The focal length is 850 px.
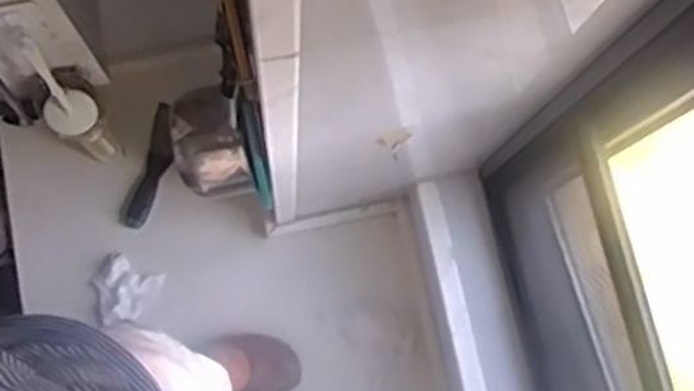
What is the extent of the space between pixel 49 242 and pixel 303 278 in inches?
16.09

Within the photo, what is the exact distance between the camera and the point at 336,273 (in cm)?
133.5

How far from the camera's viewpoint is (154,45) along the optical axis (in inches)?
47.97

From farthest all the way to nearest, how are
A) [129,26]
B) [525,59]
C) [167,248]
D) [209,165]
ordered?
[167,248]
[129,26]
[209,165]
[525,59]

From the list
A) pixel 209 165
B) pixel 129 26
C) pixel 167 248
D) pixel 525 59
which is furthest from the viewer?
pixel 167 248

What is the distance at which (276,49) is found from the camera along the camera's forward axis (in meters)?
0.541

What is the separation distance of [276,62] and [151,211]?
0.804 m

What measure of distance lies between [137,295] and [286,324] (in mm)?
239

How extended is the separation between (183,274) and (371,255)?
29.8 cm

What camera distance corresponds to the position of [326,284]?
133.7 cm

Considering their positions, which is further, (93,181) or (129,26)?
(93,181)

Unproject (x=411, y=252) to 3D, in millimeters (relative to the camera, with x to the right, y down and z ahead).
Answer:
(96, 87, 1320)

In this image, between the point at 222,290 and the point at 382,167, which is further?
the point at 222,290

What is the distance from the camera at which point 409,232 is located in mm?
1315

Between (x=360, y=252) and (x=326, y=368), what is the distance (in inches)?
7.38

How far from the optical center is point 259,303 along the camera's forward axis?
1339mm

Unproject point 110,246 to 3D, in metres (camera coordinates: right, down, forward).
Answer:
(-0.371, 0.080, 1.306)

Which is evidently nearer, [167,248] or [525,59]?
[525,59]

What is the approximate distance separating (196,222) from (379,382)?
0.376m

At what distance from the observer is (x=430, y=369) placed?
4.264 feet

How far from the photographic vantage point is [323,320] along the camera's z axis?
133.8 centimetres

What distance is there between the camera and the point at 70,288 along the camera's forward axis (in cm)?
129.5

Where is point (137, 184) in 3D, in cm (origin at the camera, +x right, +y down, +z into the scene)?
(-33.3, -1.7, 131.7)
